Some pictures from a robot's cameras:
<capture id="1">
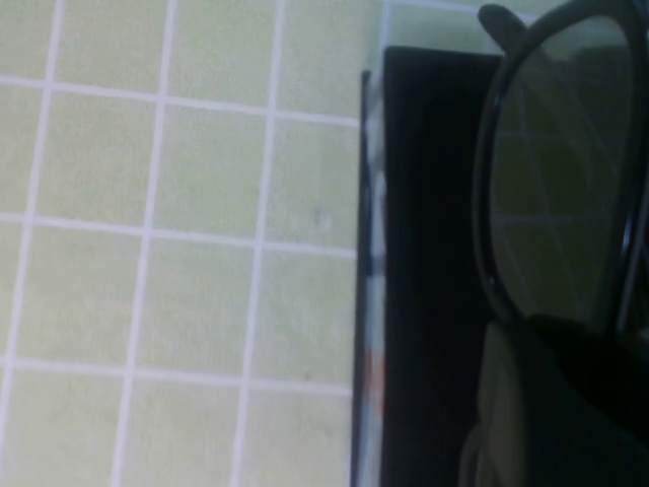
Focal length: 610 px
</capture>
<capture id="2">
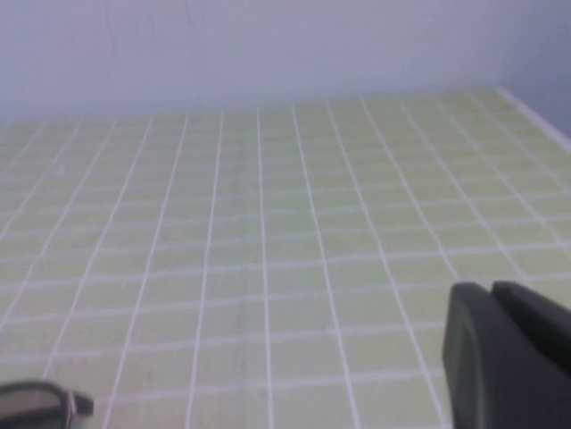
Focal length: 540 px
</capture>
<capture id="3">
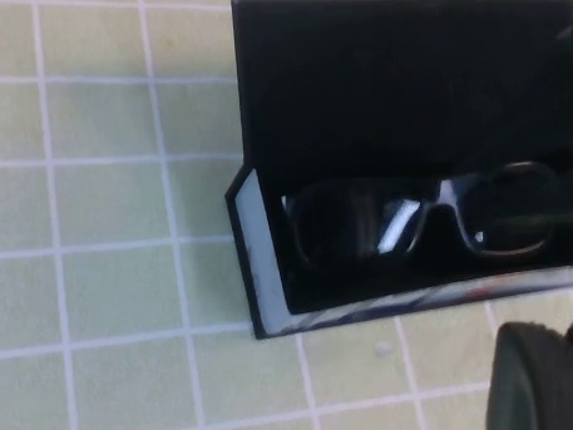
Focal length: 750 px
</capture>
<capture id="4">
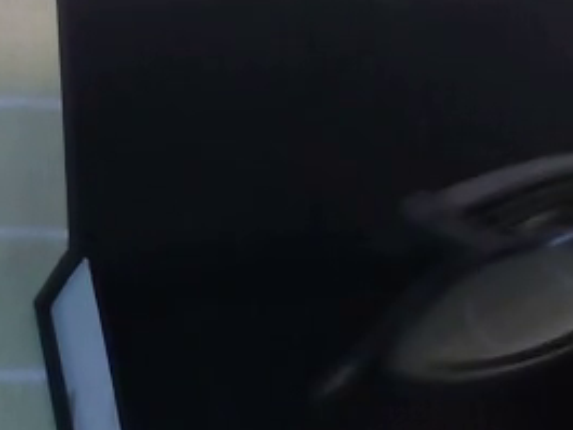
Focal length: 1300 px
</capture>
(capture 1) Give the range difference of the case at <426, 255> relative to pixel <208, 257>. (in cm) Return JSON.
{"estimate_cm": -3.3}
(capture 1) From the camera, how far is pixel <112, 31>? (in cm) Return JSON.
{"estimate_cm": 24.0}
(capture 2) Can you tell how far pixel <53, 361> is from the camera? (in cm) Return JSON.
{"estimate_cm": 38.5}
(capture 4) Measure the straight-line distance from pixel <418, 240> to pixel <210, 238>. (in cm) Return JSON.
{"estimate_cm": 5.4}
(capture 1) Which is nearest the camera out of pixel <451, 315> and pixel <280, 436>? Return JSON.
{"estimate": "pixel <451, 315>"}
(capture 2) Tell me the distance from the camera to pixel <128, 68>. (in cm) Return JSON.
{"estimate_cm": 72.0}
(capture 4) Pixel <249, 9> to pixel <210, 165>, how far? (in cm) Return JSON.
{"estimate_cm": 4.0}
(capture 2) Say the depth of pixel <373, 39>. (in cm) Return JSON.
{"estimate_cm": 73.4}
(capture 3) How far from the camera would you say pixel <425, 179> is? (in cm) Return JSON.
{"estimate_cm": 32.4}
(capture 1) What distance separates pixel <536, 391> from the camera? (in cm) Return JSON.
{"estimate_cm": 8.7}
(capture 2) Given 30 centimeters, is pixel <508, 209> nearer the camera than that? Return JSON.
{"estimate": false}
